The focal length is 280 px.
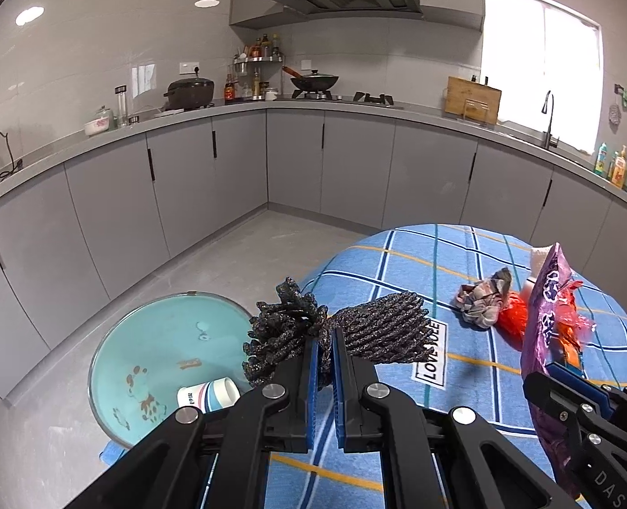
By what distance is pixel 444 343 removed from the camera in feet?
0.894

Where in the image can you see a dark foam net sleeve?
(367, 333)

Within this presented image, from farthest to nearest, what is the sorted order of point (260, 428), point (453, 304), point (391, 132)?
point (391, 132) → point (453, 304) → point (260, 428)

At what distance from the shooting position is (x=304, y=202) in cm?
180.1

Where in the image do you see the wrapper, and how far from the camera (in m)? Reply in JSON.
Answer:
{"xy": [548, 310], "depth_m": 0.131}

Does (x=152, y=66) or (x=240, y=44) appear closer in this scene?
(x=152, y=66)

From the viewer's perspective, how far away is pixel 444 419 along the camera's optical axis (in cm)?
6.4

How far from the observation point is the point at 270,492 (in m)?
0.166

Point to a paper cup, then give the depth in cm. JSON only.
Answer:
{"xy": [209, 394], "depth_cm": 36.4}

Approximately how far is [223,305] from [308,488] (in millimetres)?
239

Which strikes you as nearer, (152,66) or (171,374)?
(171,374)

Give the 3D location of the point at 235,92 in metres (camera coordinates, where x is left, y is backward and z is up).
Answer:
(0.624, -1.891, 1.293)

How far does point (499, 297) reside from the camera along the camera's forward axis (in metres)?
0.281

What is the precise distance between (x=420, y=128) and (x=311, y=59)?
1.175 meters

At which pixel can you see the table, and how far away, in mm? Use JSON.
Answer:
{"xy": [480, 252], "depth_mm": 427}

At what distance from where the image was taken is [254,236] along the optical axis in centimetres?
168.2

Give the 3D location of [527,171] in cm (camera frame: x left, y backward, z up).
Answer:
(-104.4, -102.6, 42.5)

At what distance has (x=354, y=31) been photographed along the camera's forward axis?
60.27 inches

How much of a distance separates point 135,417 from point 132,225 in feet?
3.352

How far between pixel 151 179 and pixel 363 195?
1.130 m

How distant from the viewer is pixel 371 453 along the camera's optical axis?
0.167 meters
